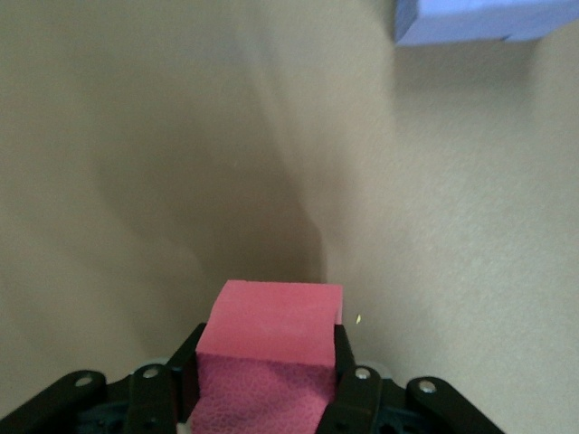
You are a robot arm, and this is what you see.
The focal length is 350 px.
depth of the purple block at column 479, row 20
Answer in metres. 0.117m
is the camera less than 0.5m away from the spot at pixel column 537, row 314 Yes
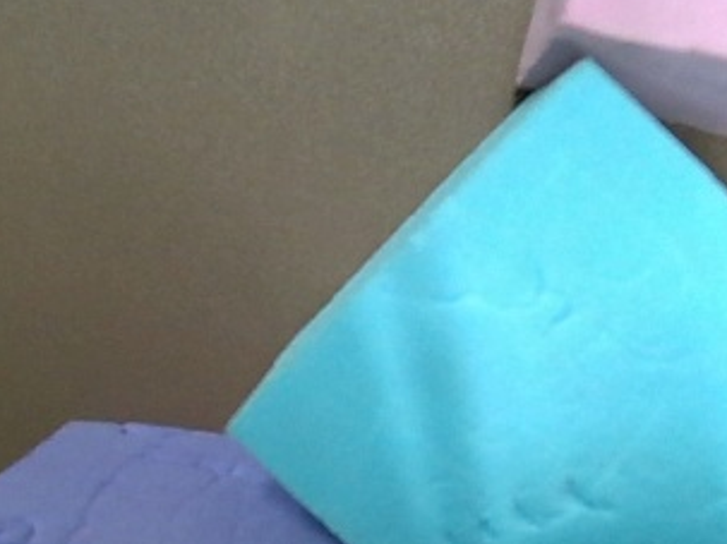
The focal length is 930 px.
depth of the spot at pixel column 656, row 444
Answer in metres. 0.107m
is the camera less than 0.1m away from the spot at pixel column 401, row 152 No
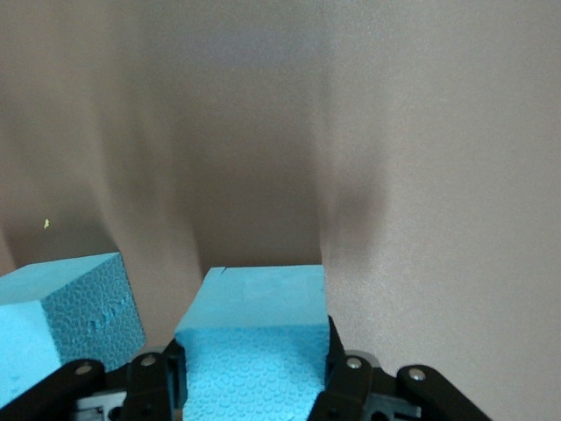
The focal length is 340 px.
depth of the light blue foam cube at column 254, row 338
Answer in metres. 0.121m
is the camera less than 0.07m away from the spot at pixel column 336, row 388 No
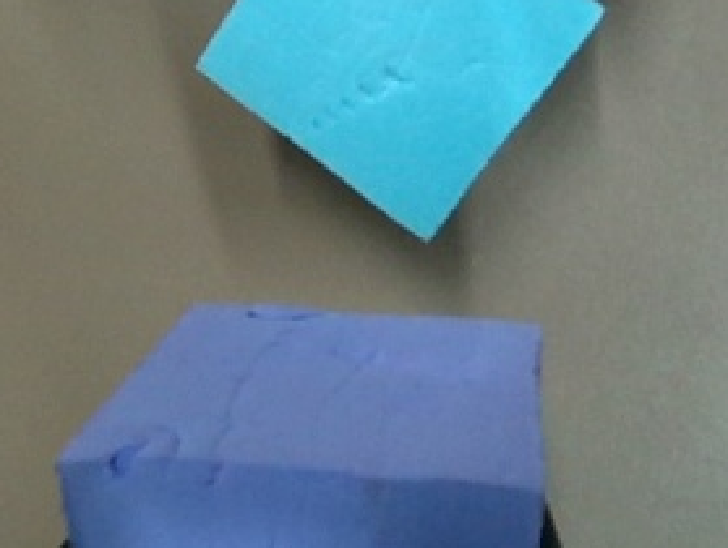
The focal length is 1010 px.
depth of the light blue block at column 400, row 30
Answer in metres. 0.198m
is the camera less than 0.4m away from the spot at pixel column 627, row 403 Yes
